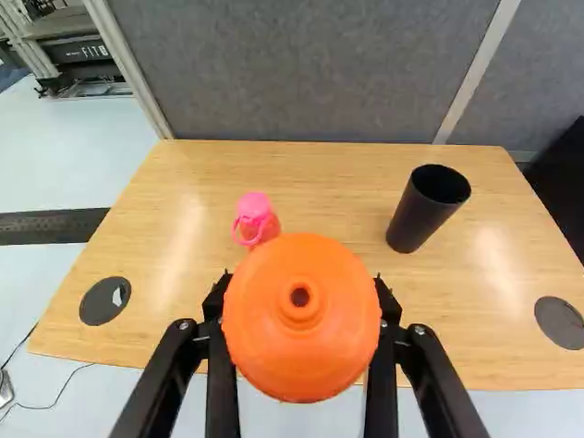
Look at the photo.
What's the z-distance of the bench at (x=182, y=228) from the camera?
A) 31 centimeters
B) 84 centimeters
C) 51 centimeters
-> C
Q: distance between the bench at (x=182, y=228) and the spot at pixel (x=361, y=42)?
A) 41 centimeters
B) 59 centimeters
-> B
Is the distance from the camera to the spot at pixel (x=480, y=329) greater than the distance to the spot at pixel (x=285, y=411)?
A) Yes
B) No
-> B
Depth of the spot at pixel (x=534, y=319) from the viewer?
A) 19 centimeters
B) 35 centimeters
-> B
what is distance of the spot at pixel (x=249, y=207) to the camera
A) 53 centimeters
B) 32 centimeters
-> B
